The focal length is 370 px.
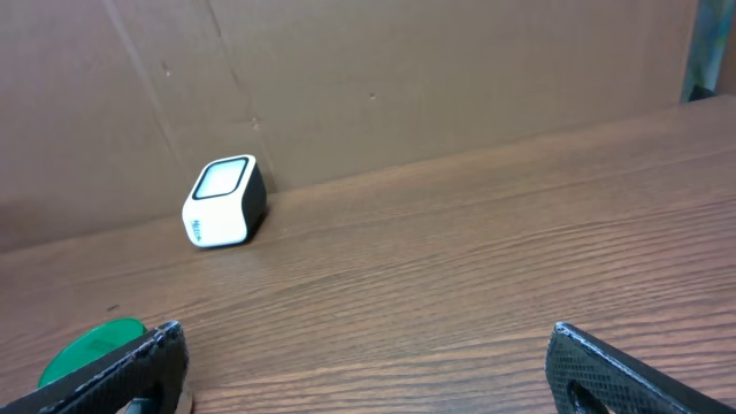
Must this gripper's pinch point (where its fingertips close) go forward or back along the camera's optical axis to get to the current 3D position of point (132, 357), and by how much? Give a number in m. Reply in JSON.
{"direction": "back", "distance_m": 0.021}

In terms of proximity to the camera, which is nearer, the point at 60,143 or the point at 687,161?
the point at 687,161

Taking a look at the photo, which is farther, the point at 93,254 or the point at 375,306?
the point at 93,254

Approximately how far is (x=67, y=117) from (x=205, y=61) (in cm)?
25.5

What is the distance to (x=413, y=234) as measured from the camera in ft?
1.438

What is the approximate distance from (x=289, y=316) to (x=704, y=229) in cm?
39.3

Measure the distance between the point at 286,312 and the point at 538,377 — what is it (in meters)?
0.229

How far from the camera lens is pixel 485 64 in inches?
21.76

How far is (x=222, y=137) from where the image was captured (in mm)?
607

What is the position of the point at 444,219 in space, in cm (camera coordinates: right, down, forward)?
(9.6, 1.7, 45.0)

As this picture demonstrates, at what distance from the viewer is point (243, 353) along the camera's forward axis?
0.336 meters

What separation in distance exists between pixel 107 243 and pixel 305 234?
14.97 inches

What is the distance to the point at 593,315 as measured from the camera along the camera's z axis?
284mm

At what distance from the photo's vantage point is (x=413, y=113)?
0.587 meters

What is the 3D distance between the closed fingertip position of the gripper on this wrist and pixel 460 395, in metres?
0.197

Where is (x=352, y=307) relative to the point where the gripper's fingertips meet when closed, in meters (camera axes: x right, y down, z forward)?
(-0.011, 0.062, 0.260)

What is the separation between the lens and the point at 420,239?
426 millimetres

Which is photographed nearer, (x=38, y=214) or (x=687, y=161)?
(x=687, y=161)

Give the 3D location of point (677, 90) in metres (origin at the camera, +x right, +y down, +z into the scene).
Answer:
(0.482, -0.177, 0.569)

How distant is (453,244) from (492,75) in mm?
301

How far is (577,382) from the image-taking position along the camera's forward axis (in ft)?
0.268

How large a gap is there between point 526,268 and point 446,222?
0.387ft

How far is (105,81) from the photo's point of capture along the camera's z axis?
567mm

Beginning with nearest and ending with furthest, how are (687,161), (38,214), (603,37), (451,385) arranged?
1. (451,385)
2. (687,161)
3. (603,37)
4. (38,214)

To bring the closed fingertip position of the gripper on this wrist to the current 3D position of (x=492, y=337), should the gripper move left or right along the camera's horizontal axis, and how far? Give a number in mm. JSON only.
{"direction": "right", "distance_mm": 100}

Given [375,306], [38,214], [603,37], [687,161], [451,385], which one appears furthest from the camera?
[38,214]

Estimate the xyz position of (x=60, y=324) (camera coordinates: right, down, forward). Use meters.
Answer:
(-0.366, 0.144, 0.444)
